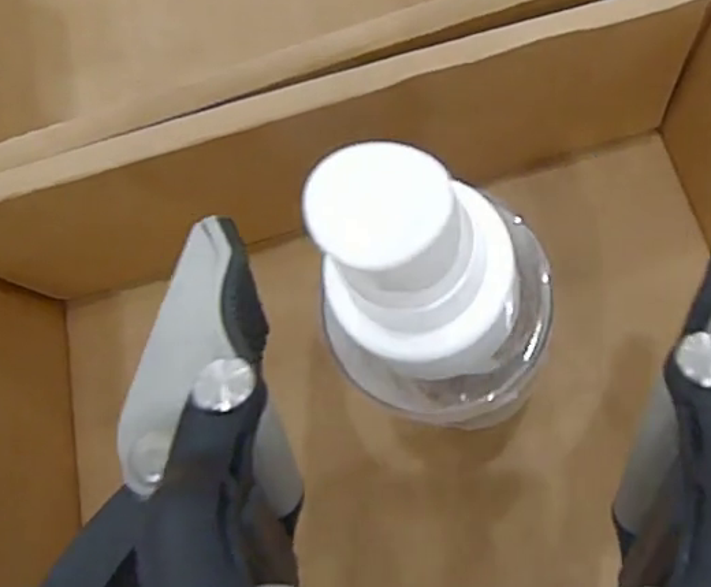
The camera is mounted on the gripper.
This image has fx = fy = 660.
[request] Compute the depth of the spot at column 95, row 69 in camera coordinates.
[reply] Approximately 0.257 m.
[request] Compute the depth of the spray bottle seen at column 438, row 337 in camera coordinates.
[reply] Approximately 0.085 m.
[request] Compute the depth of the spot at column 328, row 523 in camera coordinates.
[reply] Approximately 0.199 m.
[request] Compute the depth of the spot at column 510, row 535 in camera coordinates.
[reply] Approximately 0.185 m.
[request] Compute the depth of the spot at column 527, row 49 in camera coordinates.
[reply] Approximately 0.145 m.
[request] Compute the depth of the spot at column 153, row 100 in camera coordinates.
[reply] Approximately 0.167 m.
